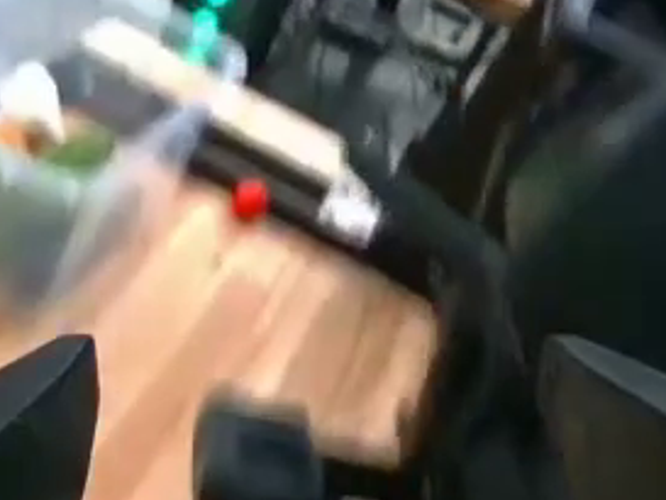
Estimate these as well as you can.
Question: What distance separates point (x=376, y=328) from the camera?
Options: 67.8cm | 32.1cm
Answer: 67.8cm

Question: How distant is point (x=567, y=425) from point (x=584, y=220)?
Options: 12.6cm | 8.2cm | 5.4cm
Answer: 5.4cm

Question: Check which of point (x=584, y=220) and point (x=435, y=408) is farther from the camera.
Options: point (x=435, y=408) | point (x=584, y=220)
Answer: point (x=435, y=408)

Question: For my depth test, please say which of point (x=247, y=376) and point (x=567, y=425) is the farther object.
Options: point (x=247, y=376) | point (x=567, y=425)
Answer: point (x=247, y=376)

